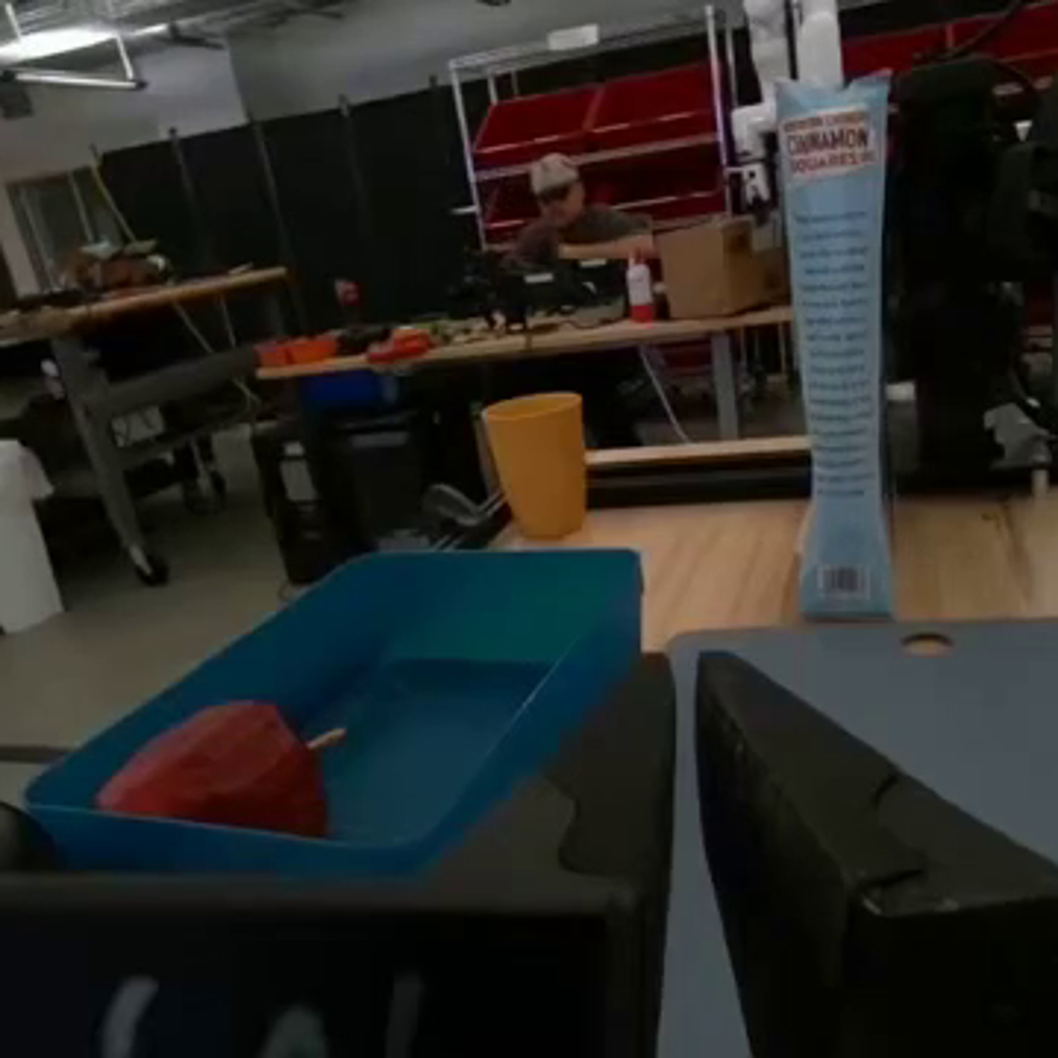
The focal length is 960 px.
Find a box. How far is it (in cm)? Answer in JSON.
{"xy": [727, 277], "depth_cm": 265.8}
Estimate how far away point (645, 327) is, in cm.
283.1
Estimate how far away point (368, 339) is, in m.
3.372
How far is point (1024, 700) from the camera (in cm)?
43.3
